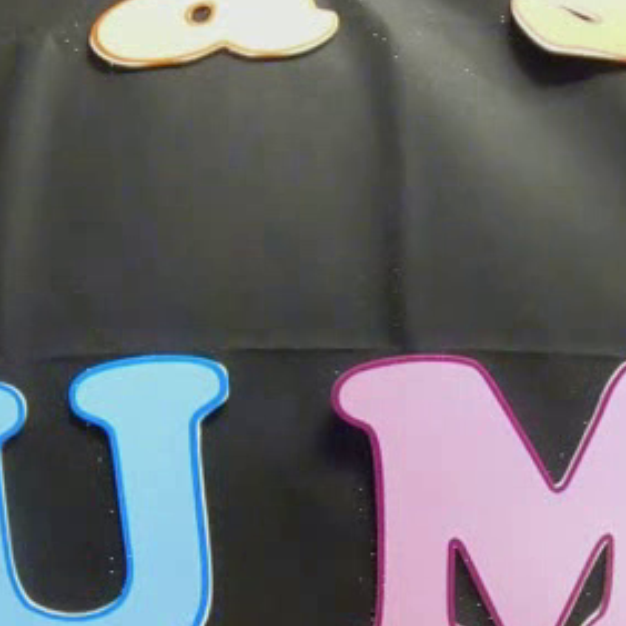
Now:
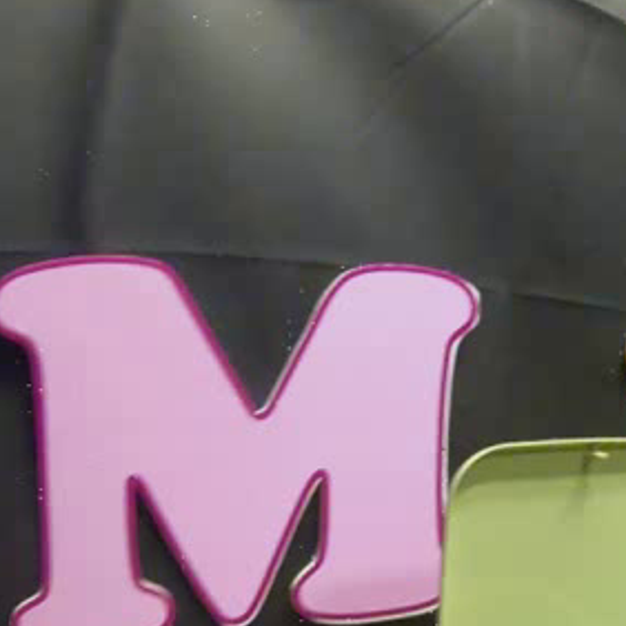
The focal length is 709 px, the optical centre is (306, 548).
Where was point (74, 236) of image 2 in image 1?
[397, 336]
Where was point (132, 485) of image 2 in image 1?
[452, 546]
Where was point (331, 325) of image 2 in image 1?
[615, 410]
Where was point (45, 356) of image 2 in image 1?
[383, 440]
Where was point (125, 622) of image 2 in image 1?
out of view
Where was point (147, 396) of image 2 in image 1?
[466, 473]
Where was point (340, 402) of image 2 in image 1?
[624, 477]
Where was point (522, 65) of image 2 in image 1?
out of view
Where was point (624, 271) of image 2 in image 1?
out of view
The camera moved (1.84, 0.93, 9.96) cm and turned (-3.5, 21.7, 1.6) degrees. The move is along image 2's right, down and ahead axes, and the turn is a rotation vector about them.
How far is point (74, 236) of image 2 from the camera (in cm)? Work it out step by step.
In image 1: (397, 336)
Lens distortion: too large to triangulate
Depth by eye ≈ 39.3 cm
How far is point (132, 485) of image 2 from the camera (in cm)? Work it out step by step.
In image 1: (452, 546)
Lens distortion: too large to triangulate
Depth by eye ≈ 45.0 cm
